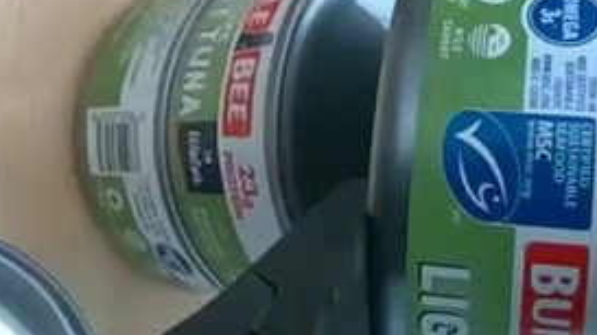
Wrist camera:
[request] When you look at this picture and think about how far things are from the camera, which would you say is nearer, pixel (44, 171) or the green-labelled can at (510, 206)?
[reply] That's the green-labelled can at (510, 206).
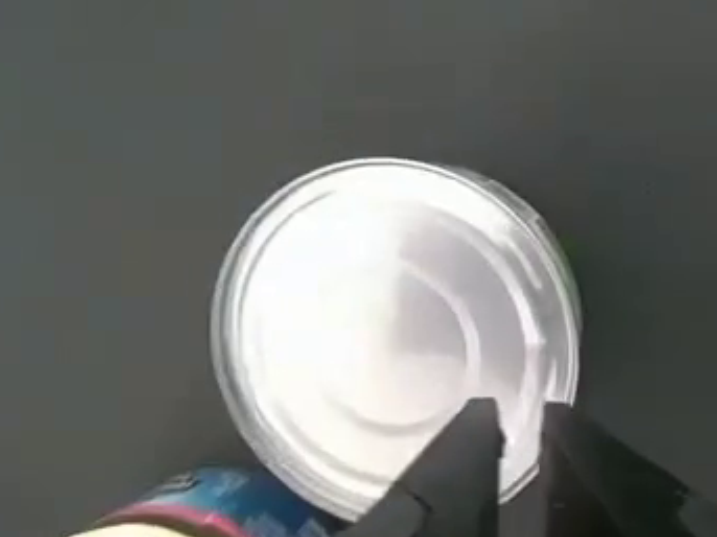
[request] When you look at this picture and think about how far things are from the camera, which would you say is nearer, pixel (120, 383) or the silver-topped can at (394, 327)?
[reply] That's the silver-topped can at (394, 327).
